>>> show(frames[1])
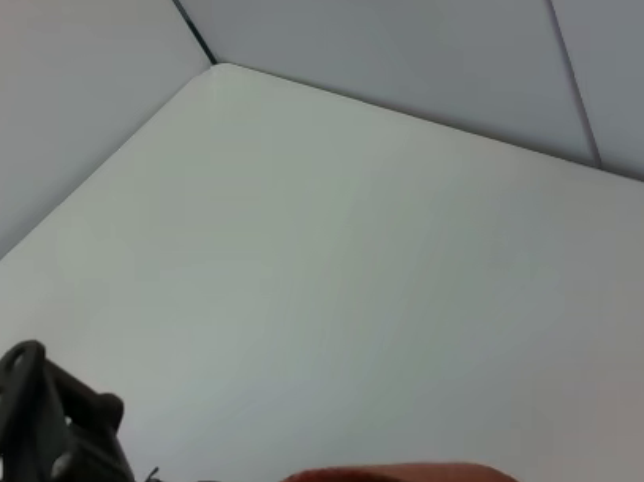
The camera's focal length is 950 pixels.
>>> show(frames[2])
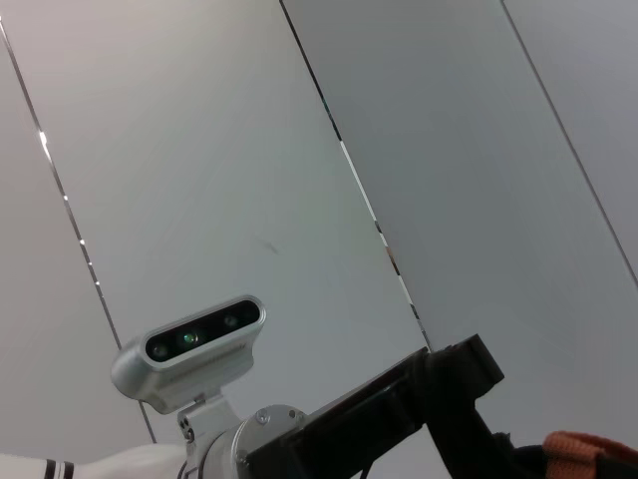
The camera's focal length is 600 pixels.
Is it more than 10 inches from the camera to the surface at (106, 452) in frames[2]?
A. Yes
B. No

A

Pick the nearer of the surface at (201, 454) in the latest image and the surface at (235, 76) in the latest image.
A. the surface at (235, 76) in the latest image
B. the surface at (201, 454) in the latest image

B

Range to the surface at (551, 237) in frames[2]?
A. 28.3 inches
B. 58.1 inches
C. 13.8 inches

A

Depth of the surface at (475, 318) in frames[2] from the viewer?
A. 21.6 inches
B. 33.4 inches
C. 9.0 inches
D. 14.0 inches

B

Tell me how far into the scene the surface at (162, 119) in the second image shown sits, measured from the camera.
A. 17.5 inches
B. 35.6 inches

B

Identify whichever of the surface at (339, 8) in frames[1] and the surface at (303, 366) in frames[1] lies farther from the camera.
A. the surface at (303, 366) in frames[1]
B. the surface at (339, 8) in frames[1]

B

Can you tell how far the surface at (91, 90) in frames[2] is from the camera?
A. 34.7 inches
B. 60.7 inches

A

